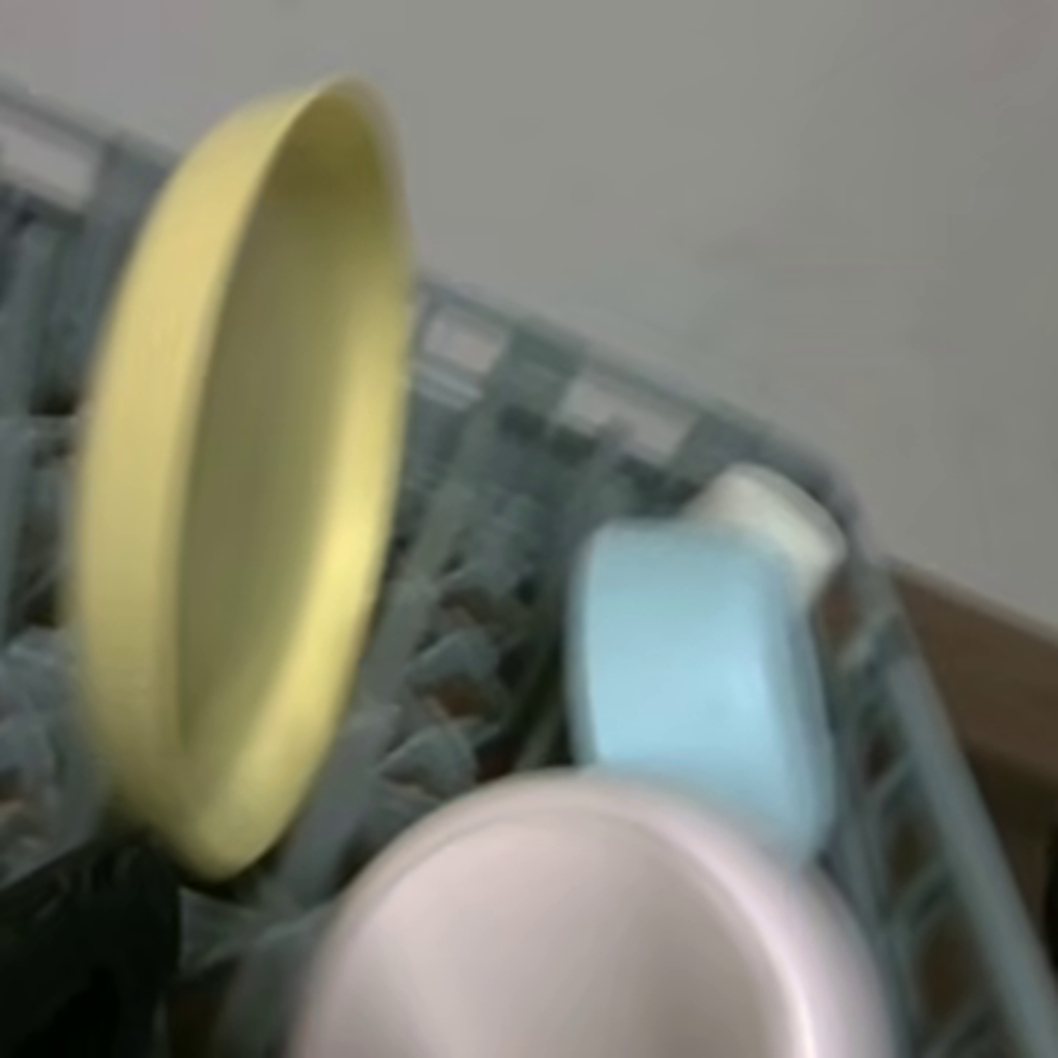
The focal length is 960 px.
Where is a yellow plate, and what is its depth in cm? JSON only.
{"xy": [245, 412], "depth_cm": 24.2}
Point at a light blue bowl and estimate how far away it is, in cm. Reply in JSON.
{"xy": [695, 680], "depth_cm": 23.9}
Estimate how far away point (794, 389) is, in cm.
61.2
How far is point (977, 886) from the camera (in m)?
0.242
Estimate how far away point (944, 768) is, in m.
0.280
